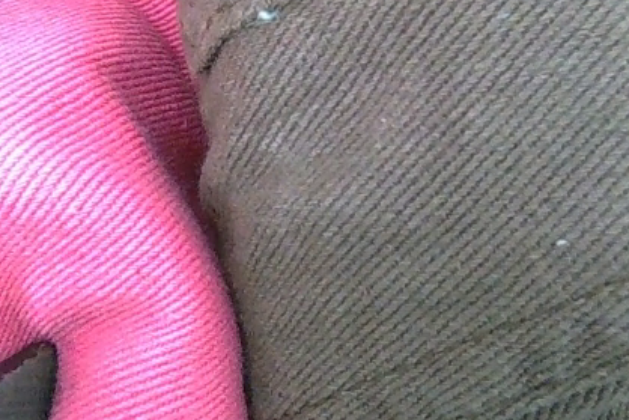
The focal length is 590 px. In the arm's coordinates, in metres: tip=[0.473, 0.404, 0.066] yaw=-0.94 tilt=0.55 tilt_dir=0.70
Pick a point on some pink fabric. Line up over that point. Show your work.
Pink fabric: pixel (26, 131)
Going straight down, the gripper lands at: (350, 373)
Error right in the image ≈ -0.046 m
Error up in the image ≈ 0.037 m
Image right, in the arm's axes = (cos(yaw), sin(yaw)) = (cos(-0.94), sin(-0.94)) = (0.590, -0.808)
Image up, in the arm's axes = (-sin(yaw), cos(yaw)) = (0.808, 0.590)
Move = error right × image right + error up × image up = -0.046 × (0.590, -0.808) + 0.037 × (0.808, 0.590) = (0.003, 0.059) m
Goal = tip + move = (0.473, 0.404) + (0.003, 0.059) = (0.476, 0.463) m
Length of the move = √(0.003² + 0.059²) = 0.059 m
Lined up before moving (within 0.02 m)? 0.059 ≥ 0.02, so no
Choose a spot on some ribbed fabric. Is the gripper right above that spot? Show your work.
Ribbed fabric: pixel (507, 184)
Going straight down, the gripper lands at: (350, 373)
Error right in the image ≈ 0.020 m
Error up in the image ≈ 0.029 m
Image right, in the arm's axes = (cos(yaw), sin(yaw)) = (cos(-0.94), sin(-0.94)) = (0.590, -0.808)
Image up, in the arm's axes = (-sin(yaw), cos(yaw)) = (0.808, 0.590)
Move = error right × image right + error up × image up = 0.020 × (0.590, -0.808) + 0.029 × (0.808, 0.590) = (0.035, 0.001) m
Goal = tip + move = (0.473, 0.404) + (0.035, 0.001) = (0.508, 0.405) m
Length of the move = √(0.035² + 0.001²) = 0.035 m
Lined up (within 0.02 m)? 0.035 ≥ 0.02, so no
